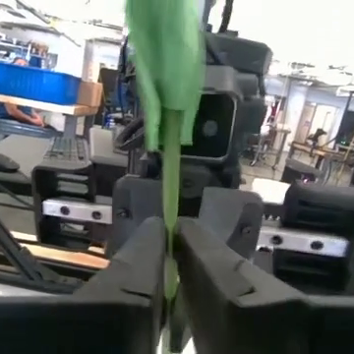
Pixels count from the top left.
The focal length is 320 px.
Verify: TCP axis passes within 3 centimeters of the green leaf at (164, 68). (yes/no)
no
